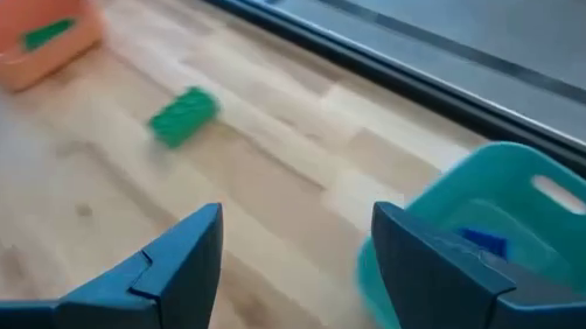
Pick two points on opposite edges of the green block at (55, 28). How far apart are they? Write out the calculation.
True size ≈ 6.8 cm
Endpoints: (23, 45), (74, 19)
Size in the image = √((74 - 23)² + (45 - 19)²) = 57 px
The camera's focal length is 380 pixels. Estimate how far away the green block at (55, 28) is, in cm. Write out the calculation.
Distance = focal length × true size / size in the image = 380 × 6.8 / 57 = 45.3 cm
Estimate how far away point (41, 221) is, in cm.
33.3
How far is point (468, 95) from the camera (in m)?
0.34
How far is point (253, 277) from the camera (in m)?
0.28
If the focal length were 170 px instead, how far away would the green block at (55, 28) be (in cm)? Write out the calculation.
Distance = focal length × true size / size in the image = 170 × 6.8 / 57 = 20.3 cm
